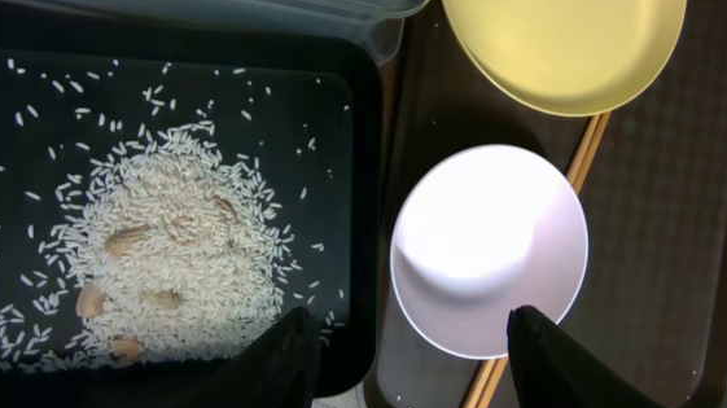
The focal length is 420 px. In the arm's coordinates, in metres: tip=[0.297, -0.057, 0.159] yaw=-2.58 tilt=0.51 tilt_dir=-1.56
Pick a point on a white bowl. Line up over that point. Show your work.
White bowl: pixel (489, 248)
Spot straight below the gripper: (330, 229)
Gap right in the picture ≈ 0.105 m
Gap up in the picture ≈ -0.015 m
Picture right, in the arm's axes = (cos(yaw), sin(yaw)) = (cos(-2.58), sin(-2.58)) = (-0.846, -0.533)
Picture up, in the arm's axes = (-sin(yaw), cos(yaw)) = (0.533, -0.846)
Move = gap right · picture right + gap up · picture up = 0.105 · (-0.846, -0.533) + (-0.015) · (0.533, -0.846) = (-0.097, -0.043) m
Target = tip + move = (0.297, -0.057) + (-0.097, -0.043) = (0.200, -0.100) m
Length of the move = √((-0.097)² + (-0.043)²) = 0.106 m
Already lined up (within 0.02 m)? 0.106 ≥ 0.02, so no
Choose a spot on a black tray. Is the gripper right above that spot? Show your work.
Black tray: pixel (60, 44)
Spot straight below the gripper: (330, 229)
Gap right in the picture ≈ -0.133 m
Gap up in the picture ≈ 0.095 m
Picture right, in the arm's axes = (cos(yaw), sin(yaw)) = (cos(-2.58), sin(-2.58)) = (-0.846, -0.533)
Picture up, in the arm's axes = (-sin(yaw), cos(yaw)) = (0.533, -0.846)
Move = gap right · picture right + gap up · picture up = -0.133 · (-0.846, -0.533) + 0.095 · (0.533, -0.846) = (0.163, -0.009) m
Target = tip + move = (0.297, -0.057) + (0.163, -0.009) = (0.460, -0.066) m
Length of the move = √(0.163² + (-0.009)²) = 0.163 m
Lined up (within 0.02 m)? 0.163 ≥ 0.02, so no
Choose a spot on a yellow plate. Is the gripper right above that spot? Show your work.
Yellow plate: pixel (566, 11)
Spot straight below the gripper: (330, 229)
Gap right in the picture ≈ 0.160 m
Gap up in the picture ≈ 0.147 m
Picture right, in the arm's axes = (cos(yaw), sin(yaw)) = (cos(-2.58), sin(-2.58)) = (-0.846, -0.533)
Picture up, in the arm's axes = (-sin(yaw), cos(yaw)) = (0.533, -0.846)
Move = gap right · picture right + gap up · picture up = 0.160 · (-0.846, -0.533) + 0.147 · (0.533, -0.846) = (-0.057, -0.210) m
Target = tip + move = (0.297, -0.057) + (-0.057, -0.210) = (0.240, -0.267) m
Length of the move = √((-0.057)² + (-0.210)²) = 0.218 m
Lined up (within 0.02 m)? 0.218 ≥ 0.02, so no
